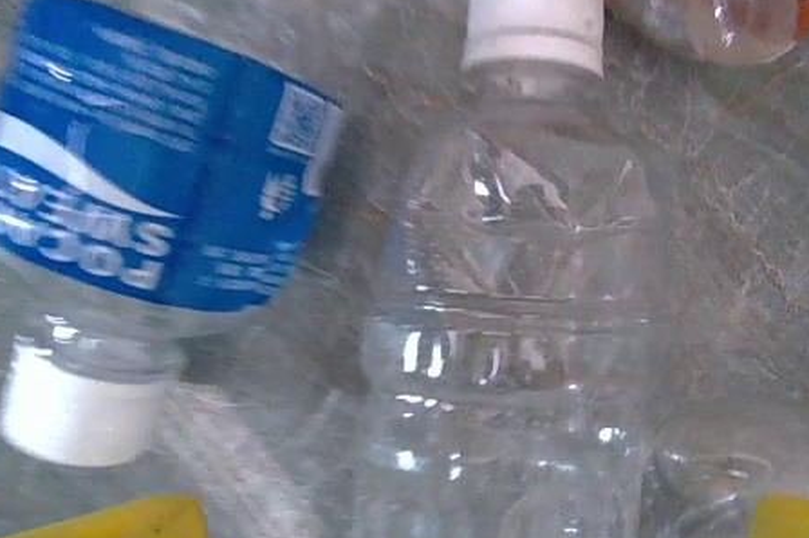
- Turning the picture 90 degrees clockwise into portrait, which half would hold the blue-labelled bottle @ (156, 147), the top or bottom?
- top
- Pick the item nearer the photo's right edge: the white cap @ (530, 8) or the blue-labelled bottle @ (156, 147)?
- the white cap
